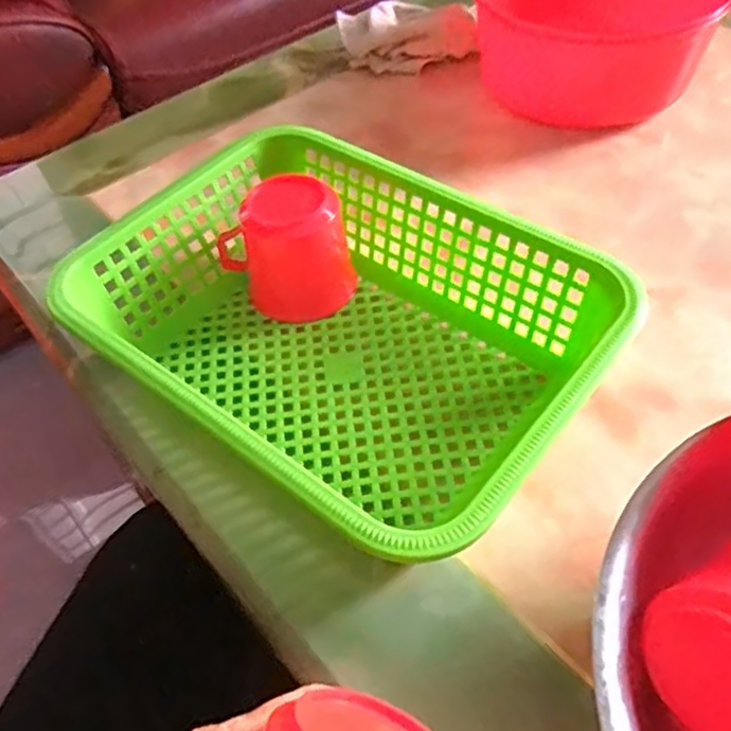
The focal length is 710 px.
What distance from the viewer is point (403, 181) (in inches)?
18.07

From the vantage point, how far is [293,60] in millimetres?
735

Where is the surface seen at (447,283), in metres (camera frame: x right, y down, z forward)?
(0.055, -0.055, 0.478)

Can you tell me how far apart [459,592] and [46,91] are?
0.939 metres

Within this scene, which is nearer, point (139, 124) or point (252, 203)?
point (252, 203)

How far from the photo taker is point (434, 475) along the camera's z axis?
0.410m

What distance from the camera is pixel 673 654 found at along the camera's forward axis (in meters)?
0.283

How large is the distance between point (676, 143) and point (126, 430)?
1.637 ft

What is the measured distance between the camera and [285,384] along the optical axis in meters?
0.459

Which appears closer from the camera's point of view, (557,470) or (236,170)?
(557,470)

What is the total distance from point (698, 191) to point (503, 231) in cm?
22.6

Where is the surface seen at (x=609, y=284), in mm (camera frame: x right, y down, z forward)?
(135, -45, 392)

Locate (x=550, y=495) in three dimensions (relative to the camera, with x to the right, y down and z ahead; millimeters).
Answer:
(104, 73, 401)

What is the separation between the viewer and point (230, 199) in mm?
503

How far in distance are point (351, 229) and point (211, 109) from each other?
0.884 ft

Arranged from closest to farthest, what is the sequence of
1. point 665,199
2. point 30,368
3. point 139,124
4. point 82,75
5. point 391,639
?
1. point 391,639
2. point 665,199
3. point 139,124
4. point 82,75
5. point 30,368

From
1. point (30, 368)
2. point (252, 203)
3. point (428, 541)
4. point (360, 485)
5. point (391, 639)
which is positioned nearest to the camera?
point (428, 541)

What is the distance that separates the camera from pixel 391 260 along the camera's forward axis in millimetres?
505

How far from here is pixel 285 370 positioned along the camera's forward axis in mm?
465

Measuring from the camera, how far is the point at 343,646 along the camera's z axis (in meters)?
0.357

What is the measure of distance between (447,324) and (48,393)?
87.9cm

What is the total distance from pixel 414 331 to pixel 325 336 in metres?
0.060

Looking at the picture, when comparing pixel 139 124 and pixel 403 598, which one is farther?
pixel 139 124
